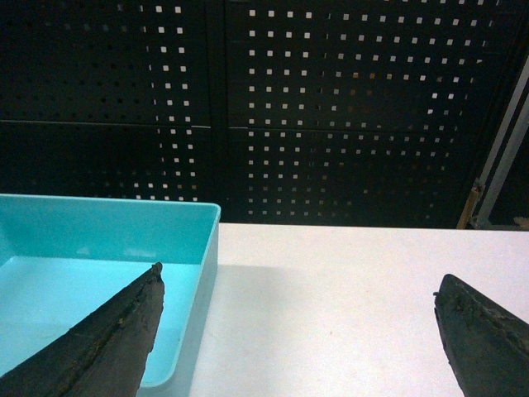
lateral delta fingertips to the blue box @ (x=74, y=273)
Roughly is fine. Reply in plain English.
=> 280 millimetres to the left.
If the hand keeps moving straight where it points, how far until the fingertips are level with the blue box @ (x=74, y=273)? Roughly is fine. Reply in plain English.
=> 259 millimetres or so.
